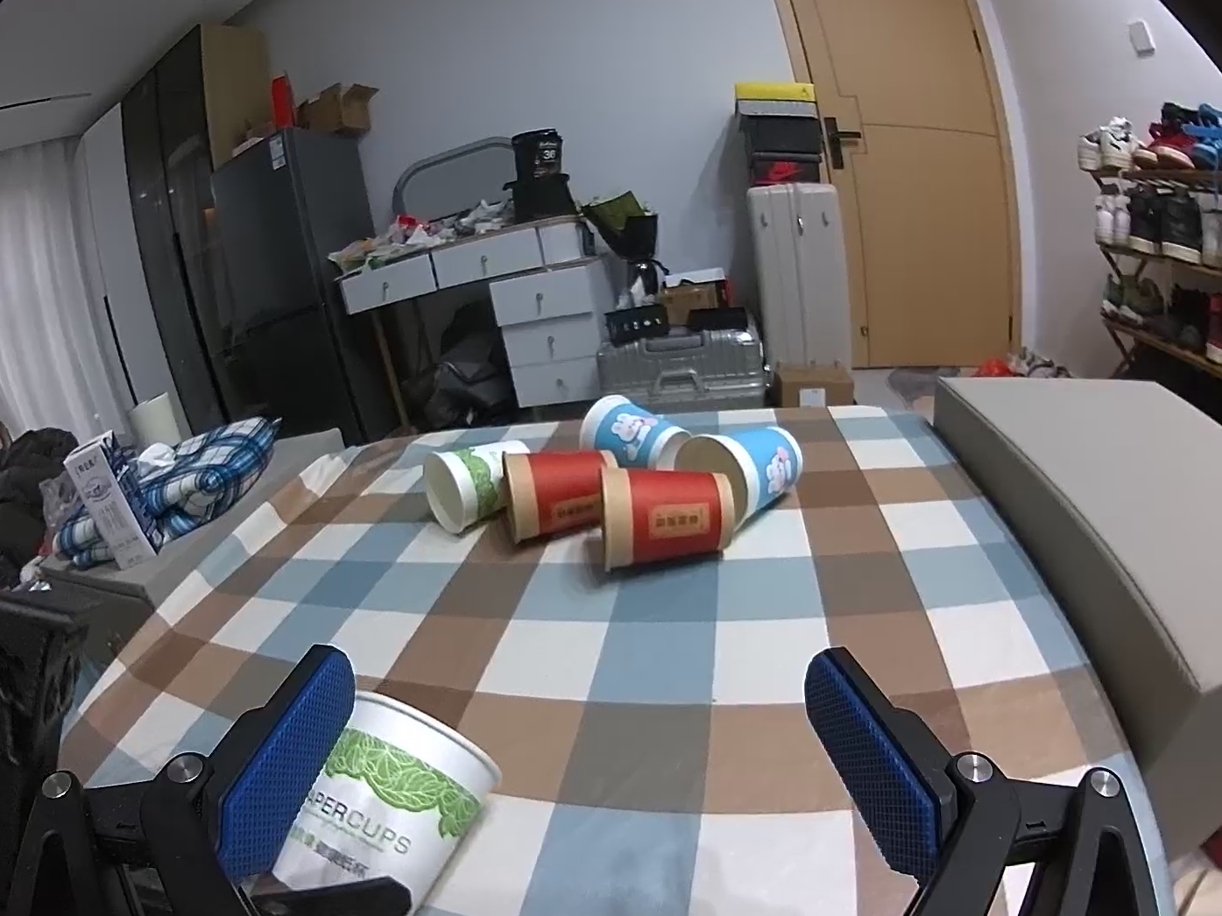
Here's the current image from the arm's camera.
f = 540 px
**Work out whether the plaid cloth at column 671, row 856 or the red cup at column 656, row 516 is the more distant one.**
the red cup

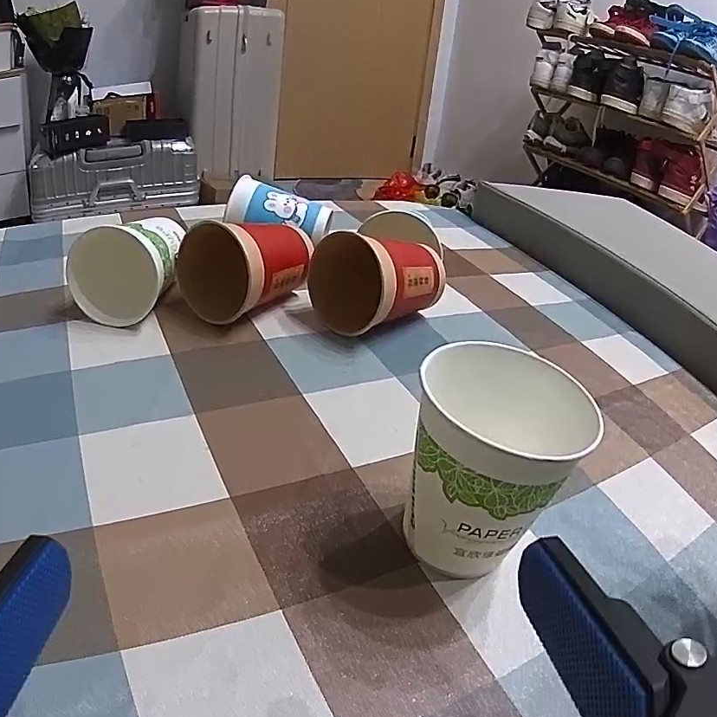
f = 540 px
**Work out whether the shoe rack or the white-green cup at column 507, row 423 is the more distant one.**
the shoe rack

